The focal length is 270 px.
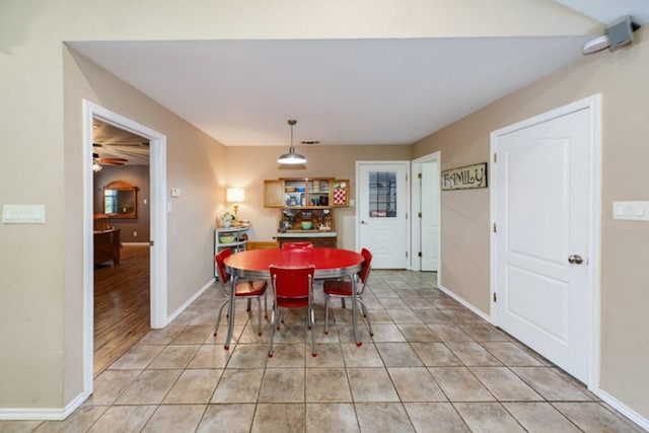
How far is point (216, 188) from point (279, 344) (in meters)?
2.96

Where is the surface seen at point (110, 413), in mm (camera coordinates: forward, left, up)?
(1707, 1347, -1236)

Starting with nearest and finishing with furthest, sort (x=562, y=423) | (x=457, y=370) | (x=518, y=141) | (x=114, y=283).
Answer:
(x=562, y=423) < (x=457, y=370) < (x=518, y=141) < (x=114, y=283)

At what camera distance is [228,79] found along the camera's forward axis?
2.28m

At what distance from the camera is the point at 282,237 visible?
4.67 m

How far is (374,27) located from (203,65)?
1.27 m

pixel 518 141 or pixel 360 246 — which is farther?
pixel 360 246

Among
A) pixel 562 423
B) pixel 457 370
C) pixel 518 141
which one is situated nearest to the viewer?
pixel 562 423

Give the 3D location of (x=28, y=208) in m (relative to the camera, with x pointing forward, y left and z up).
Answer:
(1.69, 1.84, 0.05)

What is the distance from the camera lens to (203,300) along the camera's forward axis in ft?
11.9

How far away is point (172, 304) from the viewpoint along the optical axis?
3072mm

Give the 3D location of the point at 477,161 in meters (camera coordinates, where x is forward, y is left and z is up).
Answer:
(3.12, -1.75, 0.63)

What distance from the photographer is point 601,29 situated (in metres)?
1.74

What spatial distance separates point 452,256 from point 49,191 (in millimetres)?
4077

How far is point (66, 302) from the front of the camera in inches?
67.4

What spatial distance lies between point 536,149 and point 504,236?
2.86 ft

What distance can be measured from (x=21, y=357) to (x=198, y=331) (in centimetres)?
126

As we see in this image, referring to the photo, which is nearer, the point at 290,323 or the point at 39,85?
the point at 39,85

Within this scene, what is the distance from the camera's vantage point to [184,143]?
3.36 m

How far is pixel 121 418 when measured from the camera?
166cm

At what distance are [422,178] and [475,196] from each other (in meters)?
1.81

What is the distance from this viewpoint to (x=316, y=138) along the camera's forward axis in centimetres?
441

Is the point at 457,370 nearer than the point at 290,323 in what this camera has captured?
Yes
